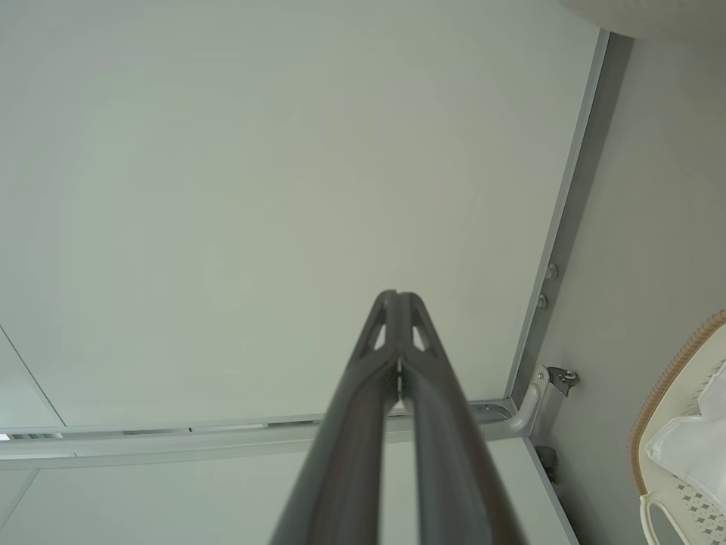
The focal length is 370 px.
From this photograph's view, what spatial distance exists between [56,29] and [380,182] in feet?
1.765

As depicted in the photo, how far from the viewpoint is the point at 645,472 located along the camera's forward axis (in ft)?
1.383

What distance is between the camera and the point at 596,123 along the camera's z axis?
688 millimetres

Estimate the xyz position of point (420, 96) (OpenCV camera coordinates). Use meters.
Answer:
(0.096, -0.291, 0.607)

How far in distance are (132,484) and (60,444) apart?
21.2 cm

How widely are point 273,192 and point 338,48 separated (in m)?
0.262

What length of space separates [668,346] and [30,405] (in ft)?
4.212

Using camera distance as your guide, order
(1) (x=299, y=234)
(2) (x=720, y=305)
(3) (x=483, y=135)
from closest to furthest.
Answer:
(2) (x=720, y=305) → (3) (x=483, y=135) → (1) (x=299, y=234)

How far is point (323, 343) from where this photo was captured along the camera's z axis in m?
0.864

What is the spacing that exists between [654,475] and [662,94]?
1.801 feet

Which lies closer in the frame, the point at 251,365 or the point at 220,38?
the point at 220,38

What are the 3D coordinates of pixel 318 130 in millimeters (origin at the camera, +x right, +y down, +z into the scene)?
(-75, -240, 634)

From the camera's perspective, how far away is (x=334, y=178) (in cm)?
67.5

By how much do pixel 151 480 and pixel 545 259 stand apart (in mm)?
954

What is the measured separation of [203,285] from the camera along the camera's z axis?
0.769m

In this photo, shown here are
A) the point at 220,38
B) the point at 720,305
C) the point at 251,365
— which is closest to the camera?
the point at 720,305

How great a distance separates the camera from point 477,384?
96.8cm

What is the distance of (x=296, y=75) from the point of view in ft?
1.936

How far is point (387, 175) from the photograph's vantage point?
0.675m

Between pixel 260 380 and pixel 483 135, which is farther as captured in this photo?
pixel 260 380

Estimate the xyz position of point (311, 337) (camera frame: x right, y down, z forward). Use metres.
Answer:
(-0.115, 0.149, 0.855)

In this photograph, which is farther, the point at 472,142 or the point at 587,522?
the point at 587,522

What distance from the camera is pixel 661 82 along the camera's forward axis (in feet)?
1.770
